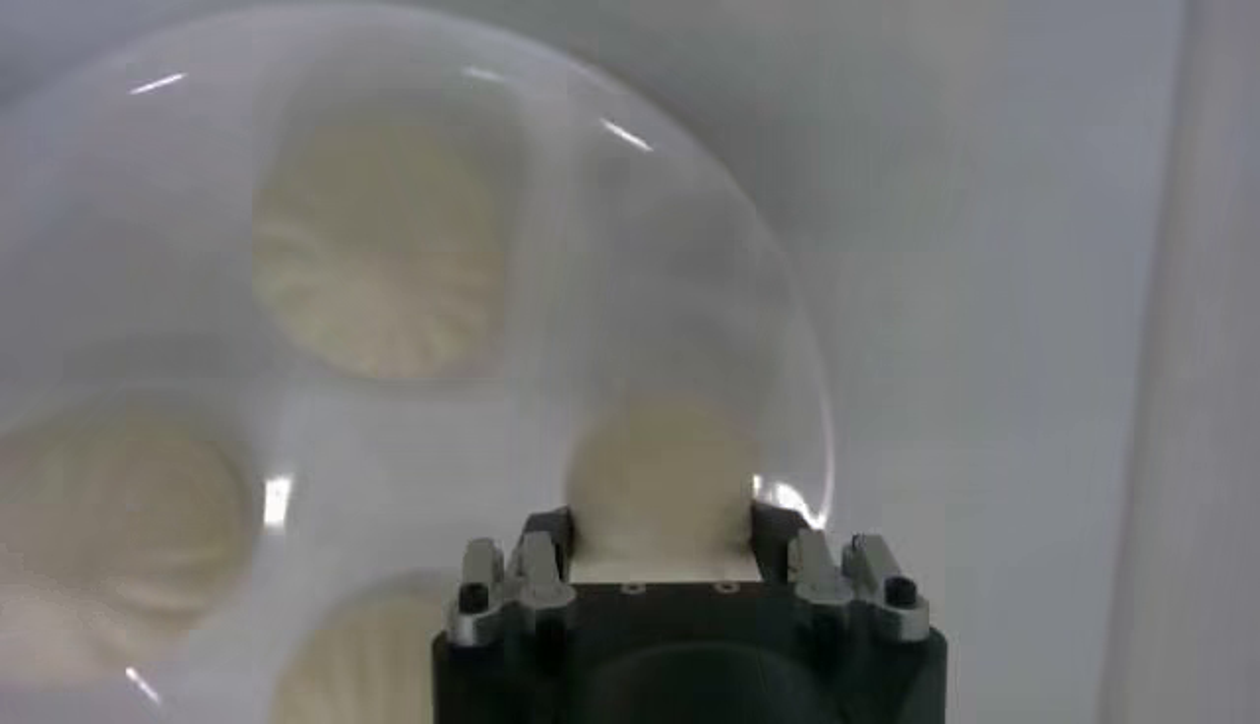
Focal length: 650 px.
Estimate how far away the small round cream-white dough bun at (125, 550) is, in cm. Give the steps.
Real span ~ 8.9 cm
Edge pixels: (125, 669), (126, 408)
Span in the image = sqrt((126 - 125)**2 + (669 - 408)**2) = 261 px
Depth = focal length * real span / span in the image = 650 * 8.9 / 261 = 22.2 cm
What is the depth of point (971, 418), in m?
0.30
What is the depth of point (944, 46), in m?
0.28
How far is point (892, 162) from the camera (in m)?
0.28
